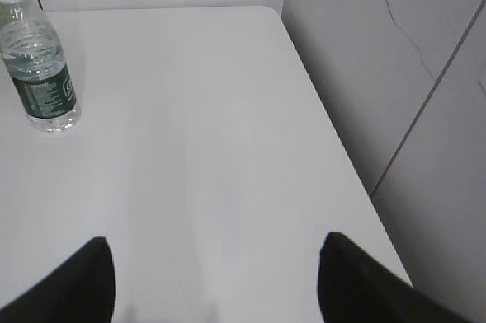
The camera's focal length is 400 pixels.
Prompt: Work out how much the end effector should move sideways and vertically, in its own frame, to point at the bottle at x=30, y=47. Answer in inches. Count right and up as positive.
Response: [-6.9, 1.2]

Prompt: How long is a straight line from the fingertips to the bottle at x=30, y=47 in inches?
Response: 14.3

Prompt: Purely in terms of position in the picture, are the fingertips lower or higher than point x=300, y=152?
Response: lower

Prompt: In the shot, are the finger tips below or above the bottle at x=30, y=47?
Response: below

